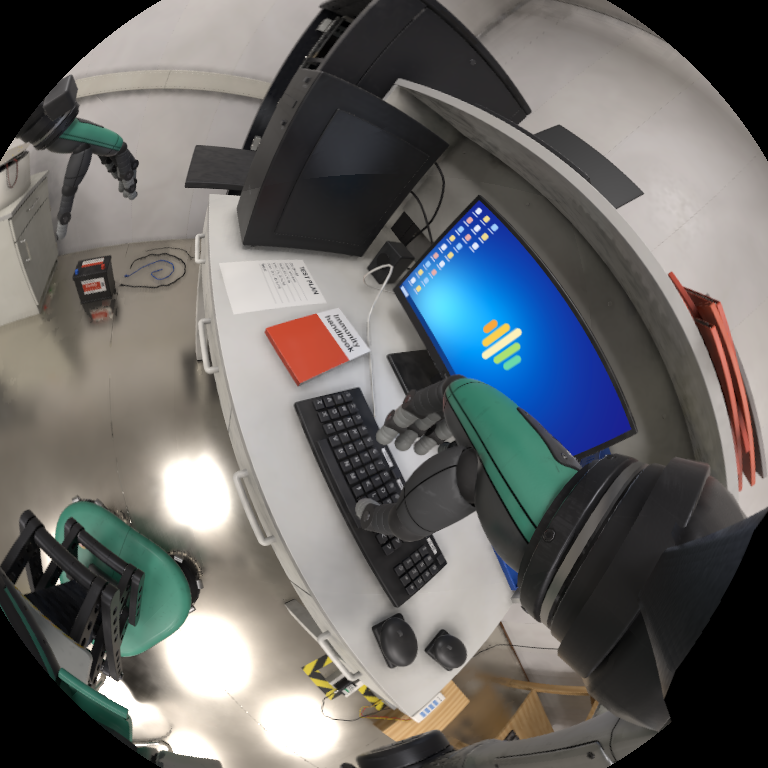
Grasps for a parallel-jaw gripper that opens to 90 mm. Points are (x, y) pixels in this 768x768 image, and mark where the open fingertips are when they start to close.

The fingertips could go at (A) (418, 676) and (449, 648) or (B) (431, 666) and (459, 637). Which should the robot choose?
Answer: B

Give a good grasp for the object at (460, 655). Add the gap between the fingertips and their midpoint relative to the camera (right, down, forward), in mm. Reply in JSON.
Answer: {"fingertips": [[430, 667], [455, 631]], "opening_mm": 88, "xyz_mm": [106, 475, 301]}

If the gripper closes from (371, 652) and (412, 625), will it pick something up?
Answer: Yes

